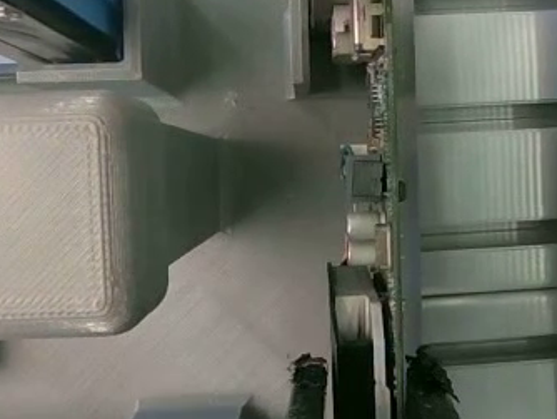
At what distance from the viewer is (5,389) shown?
8.86 inches

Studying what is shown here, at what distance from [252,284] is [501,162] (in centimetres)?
9.2

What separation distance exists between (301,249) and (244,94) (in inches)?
2.12

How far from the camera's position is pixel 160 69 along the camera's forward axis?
19.2cm

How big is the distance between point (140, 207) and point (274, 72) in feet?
0.466

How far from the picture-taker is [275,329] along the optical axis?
0.719 feet

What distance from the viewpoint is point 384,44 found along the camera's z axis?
13.2 centimetres

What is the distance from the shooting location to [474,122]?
8.48 inches

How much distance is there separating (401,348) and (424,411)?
0.019 m

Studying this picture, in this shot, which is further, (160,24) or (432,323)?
(432,323)

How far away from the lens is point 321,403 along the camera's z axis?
0.128 m

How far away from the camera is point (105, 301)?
7.7 centimetres

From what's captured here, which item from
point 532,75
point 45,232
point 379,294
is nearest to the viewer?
point 45,232

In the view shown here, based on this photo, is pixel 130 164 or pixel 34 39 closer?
pixel 130 164

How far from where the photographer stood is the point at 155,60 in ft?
0.619

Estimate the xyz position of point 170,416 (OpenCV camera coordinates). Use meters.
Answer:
(-0.034, 0.066, 0.215)

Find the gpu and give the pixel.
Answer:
(372, 136)

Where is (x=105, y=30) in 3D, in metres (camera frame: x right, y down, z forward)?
(-0.044, -0.046, 0.172)
